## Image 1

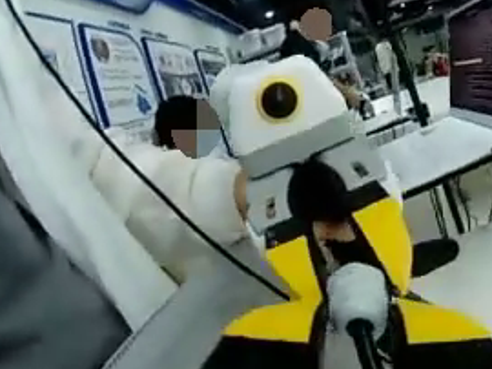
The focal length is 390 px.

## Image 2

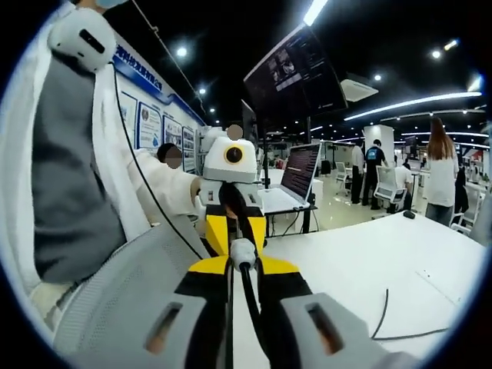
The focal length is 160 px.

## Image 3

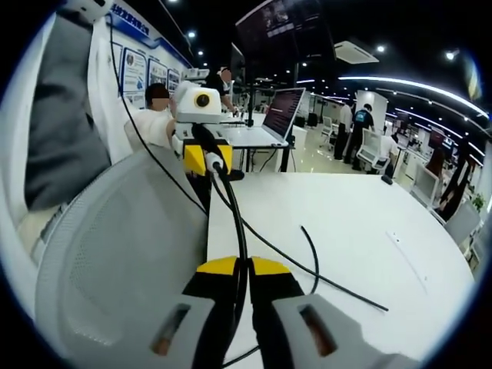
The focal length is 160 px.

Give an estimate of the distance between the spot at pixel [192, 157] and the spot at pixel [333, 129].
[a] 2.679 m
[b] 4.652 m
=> b
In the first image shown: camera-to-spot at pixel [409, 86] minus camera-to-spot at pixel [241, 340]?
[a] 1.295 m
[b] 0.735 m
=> a
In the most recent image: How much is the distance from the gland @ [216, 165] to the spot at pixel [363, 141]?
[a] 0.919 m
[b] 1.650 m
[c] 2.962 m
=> c
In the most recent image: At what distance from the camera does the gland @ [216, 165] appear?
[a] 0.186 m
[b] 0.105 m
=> a
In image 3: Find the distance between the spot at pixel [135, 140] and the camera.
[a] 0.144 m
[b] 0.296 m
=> b
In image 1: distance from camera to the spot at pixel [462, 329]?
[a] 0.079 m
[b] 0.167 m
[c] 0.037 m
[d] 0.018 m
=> a
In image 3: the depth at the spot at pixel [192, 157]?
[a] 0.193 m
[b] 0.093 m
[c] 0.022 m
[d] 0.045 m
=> a
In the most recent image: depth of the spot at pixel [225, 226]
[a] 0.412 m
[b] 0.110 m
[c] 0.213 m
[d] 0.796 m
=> a
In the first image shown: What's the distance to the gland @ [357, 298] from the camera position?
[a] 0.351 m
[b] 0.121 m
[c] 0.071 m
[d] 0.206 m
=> b
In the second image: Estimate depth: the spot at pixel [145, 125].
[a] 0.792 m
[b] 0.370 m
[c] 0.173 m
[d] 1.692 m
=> d
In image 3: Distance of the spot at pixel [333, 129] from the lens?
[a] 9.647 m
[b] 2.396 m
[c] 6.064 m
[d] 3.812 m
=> d
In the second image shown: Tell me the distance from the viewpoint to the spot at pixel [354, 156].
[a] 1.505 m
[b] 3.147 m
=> b
